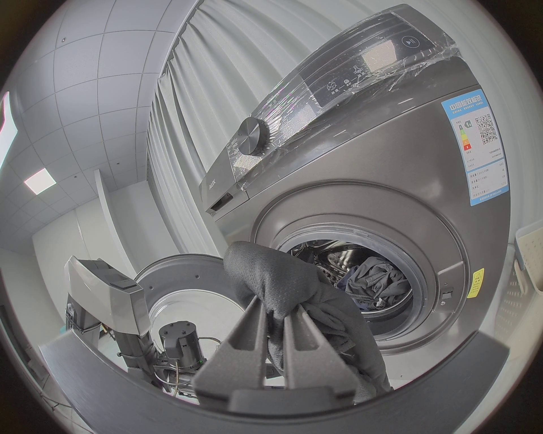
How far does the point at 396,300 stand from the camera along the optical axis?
275 millimetres

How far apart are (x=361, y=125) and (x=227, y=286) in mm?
403

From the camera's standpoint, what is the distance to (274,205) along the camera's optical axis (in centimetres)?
26.6

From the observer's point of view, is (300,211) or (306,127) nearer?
(306,127)

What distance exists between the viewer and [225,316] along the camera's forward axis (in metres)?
0.32

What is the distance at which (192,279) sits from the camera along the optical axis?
0.32 metres

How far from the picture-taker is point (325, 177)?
179 mm

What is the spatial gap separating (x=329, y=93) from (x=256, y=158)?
13.9 centimetres

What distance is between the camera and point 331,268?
0.60 m

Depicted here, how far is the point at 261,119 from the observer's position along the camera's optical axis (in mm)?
198

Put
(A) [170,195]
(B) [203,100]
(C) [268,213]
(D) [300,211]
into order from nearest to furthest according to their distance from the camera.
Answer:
(D) [300,211], (C) [268,213], (B) [203,100], (A) [170,195]

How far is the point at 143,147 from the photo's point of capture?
7.686 ft

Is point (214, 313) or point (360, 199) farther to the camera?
point (214, 313)

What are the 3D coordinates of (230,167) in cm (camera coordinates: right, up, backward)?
(-8.2, 9.9, -27.9)

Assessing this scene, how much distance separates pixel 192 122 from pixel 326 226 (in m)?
1.43

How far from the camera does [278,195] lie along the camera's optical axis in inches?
9.44

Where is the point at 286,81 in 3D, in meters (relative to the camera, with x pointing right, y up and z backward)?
(0.020, 0.182, -0.154)

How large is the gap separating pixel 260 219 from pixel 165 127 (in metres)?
1.79

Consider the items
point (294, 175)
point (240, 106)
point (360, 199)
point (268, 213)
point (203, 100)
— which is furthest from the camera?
point (203, 100)

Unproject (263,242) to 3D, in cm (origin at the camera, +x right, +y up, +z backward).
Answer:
(-1.9, -5.9, -33.8)

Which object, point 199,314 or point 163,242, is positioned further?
point 163,242

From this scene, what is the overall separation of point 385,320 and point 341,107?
1.419ft

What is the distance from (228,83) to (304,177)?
1015 millimetres
